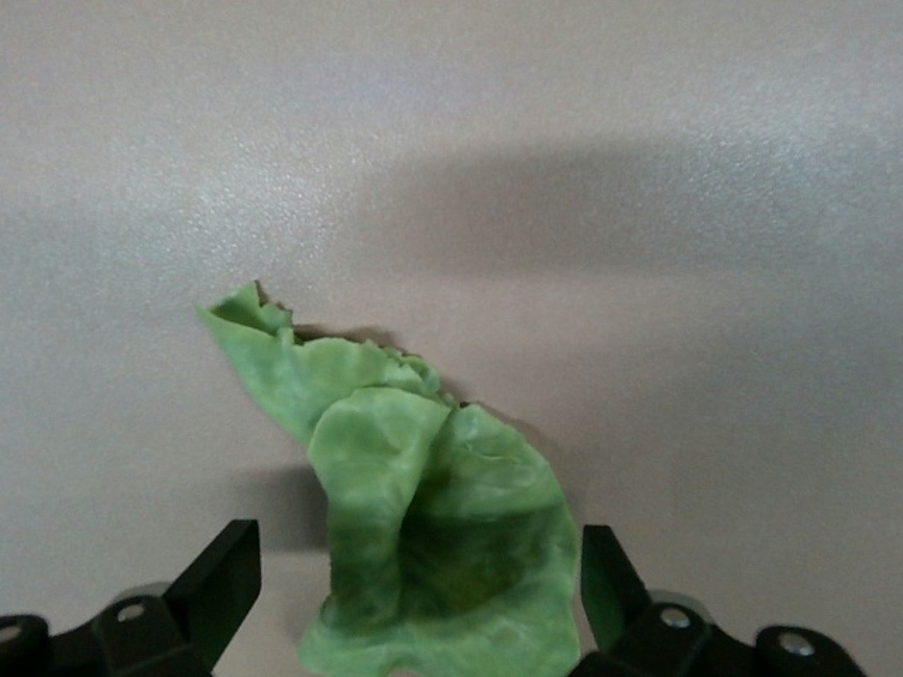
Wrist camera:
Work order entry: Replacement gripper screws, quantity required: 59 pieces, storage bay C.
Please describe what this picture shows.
A crumpled green leaf resembling lettuce or cabbage lies on a pale, slightly glossy surface between the two black fingers of a gripper.

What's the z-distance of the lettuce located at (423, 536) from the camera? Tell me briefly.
About 0.152m.

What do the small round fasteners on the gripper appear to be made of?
Shiny metal

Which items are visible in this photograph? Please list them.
A green leaf, two black gripper fingers, a pale surface

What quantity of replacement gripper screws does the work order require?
The work order requires 59 pieces.

